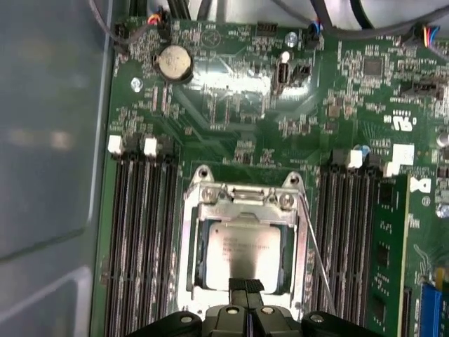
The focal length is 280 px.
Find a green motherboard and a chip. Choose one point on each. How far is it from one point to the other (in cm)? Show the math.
Green motherboard: pixel (225, 121), depth ≈ 17.2 cm
Chip: pixel (372, 64), depth ≈ 17.1 cm
Difference in the image plane ≈ 9.8 cm
Depth difference = 17.2 − 17.1 = 0.1 cm
Distance = √(difference in the image plane² + depth difference²) = √(9.8² + 0.1²) = 9.8 cm
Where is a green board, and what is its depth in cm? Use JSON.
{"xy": [255, 136], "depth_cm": 17.2}
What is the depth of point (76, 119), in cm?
14.5
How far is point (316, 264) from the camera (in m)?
0.167
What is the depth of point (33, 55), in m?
0.111
